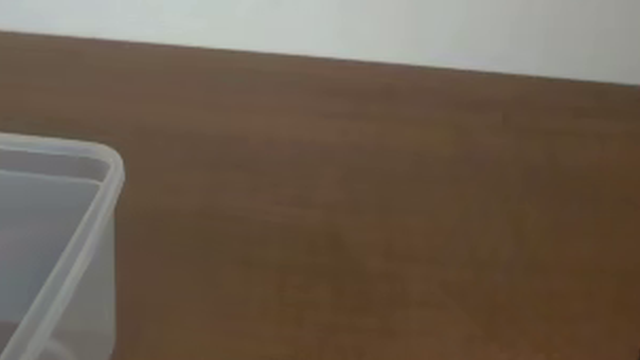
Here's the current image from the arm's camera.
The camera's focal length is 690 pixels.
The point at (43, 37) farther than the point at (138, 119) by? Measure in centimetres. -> 11.6
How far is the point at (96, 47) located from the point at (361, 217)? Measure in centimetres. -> 33.1
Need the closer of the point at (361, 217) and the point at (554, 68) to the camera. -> point at (361, 217)
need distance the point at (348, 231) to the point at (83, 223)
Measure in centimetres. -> 20.0
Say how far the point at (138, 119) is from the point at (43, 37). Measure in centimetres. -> 19.2
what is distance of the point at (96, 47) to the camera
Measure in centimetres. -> 61.5
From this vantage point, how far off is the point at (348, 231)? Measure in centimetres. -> 41.2
